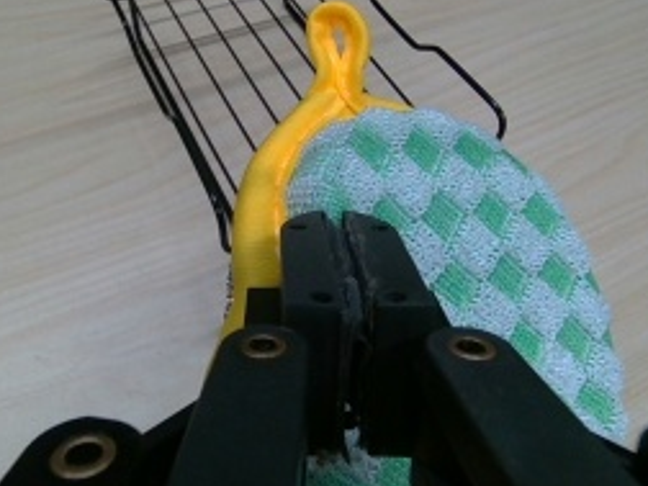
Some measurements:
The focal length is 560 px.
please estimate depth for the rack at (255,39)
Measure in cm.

35.7 centimeters

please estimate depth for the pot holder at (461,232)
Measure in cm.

14.8 centimeters

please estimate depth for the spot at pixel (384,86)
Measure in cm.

34.6 centimeters

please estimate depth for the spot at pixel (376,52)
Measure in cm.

36.2 centimeters

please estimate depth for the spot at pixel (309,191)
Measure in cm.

13.4 centimeters

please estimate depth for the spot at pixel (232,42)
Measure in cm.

35.3 centimeters

